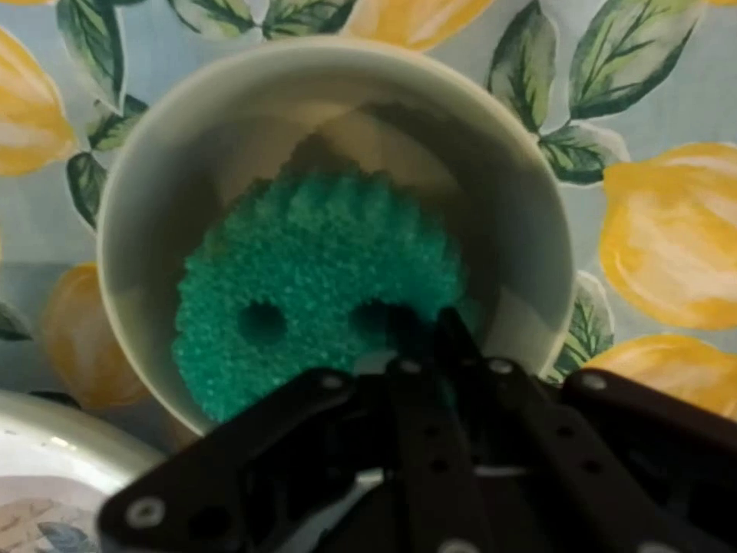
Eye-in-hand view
[request] The surface at (691,50) and the green sponge at (311,264): which of them is farther from the lens?
[reply] surface at (691,50)
[request] Is it the case that the surface at (660,246) lies farther from the camera than the bowl at (143,223)?
[reply] Yes.
[request] Find the distance between the surface at (611,48) and the camera. Give it in centimeters. Roughly is fine. Digits only.
[reply] 21
[request] What distance is the surface at (426,45) from the camera at in centimeters? Roughly is fine. Digits only.
[reply] 21
[request] How far are the green sponge at (311,264) and the bowl at (143,223) from each other in centimeters? Roughly is fine. Digits only.
[reply] 7
[request] How far from the camera would you say the surface at (618,366) is in centimeters? Roughly is fine. Digits only.
[reply] 25
[request] How far does the surface at (426,45) sit from the surface at (618,366) in centimeters? Roughly is fine. Digits only.
[reply] 16
